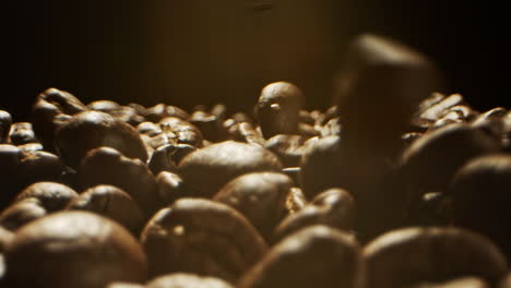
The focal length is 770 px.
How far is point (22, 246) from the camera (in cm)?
6.0
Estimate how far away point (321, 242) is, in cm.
5.6
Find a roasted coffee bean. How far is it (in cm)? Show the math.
Pixel: (201, 240)
Endpoints: (142, 236), (265, 246)
Span in pixels = sqrt((265 - 142)^2 + (246 - 236)^2) = 123 px
Real span ≈ 1.1 cm
Distance from the camera = focal length * real span / span in pixels = 770 * 1.1 / 123 = 6.9 cm
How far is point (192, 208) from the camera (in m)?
0.066
